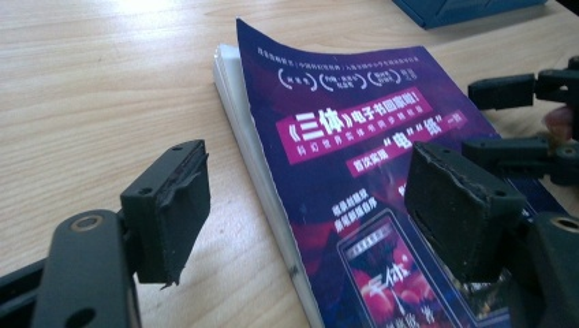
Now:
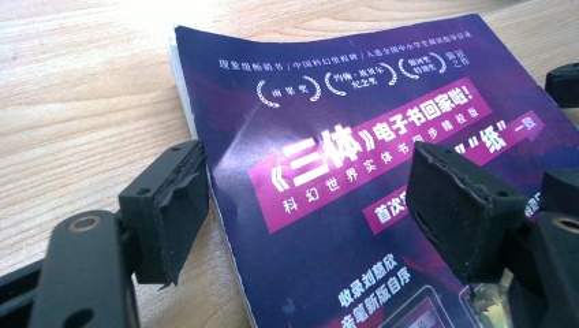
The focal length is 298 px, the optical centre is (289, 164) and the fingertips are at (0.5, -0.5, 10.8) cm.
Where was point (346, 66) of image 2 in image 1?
[333, 72]
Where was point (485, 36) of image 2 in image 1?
[428, 61]
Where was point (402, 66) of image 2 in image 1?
[370, 77]
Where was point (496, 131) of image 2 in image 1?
[435, 122]
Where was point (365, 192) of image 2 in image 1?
[347, 151]
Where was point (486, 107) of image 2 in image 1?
[428, 106]
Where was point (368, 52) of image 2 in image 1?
[346, 66]
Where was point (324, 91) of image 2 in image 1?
[319, 85]
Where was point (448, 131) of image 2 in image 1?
[402, 120]
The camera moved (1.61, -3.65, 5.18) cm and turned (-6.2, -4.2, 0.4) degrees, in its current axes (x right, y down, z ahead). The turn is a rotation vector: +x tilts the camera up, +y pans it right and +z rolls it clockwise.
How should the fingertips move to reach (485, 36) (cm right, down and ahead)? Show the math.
Match in image 1: (428, 61)
Lens distortion: small
Corrected for the turn = (428, 61) rotated by (6.2, 4.2, -0.4) degrees = (462, 17)
Parallax in x = 462 - 485 = -23 px
Pixels from centre = 462 - 289 = 173 px
Depth = (focal length * move right - pixels from centre * move ahead) / parallax = (298 * 1.61 - 173 * 5.18) / (-23) = (479.78 - 896.14) / (-23) = -416.36 / (-23) = 18.1 cm
Right of the camera ~ 12.1 cm
Down from the camera ~ -7.9 cm
Offset = (right, down, depth) - fingertips = (12.1, -7.9, 18.1) - (0.5, -0.5, 10.8) = (11.6, -7.4, 7.3) cm
Between the fingers? no
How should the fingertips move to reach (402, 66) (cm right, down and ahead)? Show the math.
Match in image 1: (370, 77)
Lens distortion: small
Corrected for the turn = (370, 77) rotated by (6.2, 4.2, -0.4) degrees = (397, 37)
Parallax in y = 37 - 66 = -29 px
Pixels from centre = 37 - 164 = -127 px
Depth = (focal length * move down - pixels from centre * move ahead) / parallax = (298 * (-3.65) - (-127) * 5.18) / (-29) = (-1087.7 - (-657.86)) / (-29) = -429.84 / (-29) = 14.8 cm
Right of the camera = (x - centre x) * depth / focal length = (402 - 289) * 14.8 / 298 = 5.6 cm
Down from the camera = (y - centre y) * depth / focal length = (66 - 164) * 14.8 / 298 = -4.9 cm
Offset = (right, down, depth) - fingertips = (5.6, -4.9, 14.8) - (0.5, -0.5, 10.8) = (5.1, -4.4, 4.0) cm
Between the fingers? no
